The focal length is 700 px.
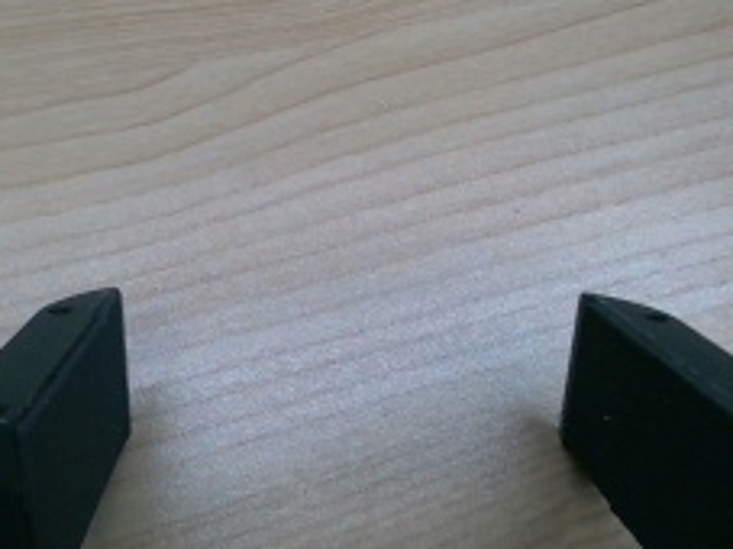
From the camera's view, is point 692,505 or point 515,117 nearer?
point 692,505

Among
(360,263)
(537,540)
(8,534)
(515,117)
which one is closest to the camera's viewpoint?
(8,534)

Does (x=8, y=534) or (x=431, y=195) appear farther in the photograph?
(x=431, y=195)

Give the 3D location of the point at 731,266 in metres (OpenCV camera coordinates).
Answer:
(0.065, -0.001, 0.135)

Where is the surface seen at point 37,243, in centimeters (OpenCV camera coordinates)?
(-5.9, -0.6, 12.0)

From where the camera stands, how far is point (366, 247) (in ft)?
0.419

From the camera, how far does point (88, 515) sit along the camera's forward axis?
0.076 meters

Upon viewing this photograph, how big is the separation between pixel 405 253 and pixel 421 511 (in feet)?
0.149

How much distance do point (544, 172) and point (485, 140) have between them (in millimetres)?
13

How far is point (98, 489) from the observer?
0.259 feet

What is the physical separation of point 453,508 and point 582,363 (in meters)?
0.031

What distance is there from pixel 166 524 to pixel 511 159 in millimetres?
93

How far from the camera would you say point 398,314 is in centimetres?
12.2

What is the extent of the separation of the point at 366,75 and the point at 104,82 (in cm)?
5.4

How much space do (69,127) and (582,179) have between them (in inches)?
3.97

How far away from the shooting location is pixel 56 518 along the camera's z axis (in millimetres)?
67

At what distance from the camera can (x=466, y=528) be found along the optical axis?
0.344 ft

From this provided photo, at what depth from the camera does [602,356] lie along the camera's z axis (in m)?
0.087

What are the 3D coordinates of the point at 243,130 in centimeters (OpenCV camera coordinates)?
(-2.5, -2.9, 13.9)

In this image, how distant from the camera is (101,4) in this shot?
0.153 metres

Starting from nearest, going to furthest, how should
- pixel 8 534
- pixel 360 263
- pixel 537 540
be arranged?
1. pixel 8 534
2. pixel 537 540
3. pixel 360 263

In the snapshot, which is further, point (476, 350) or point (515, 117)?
point (515, 117)

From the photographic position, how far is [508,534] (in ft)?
0.345
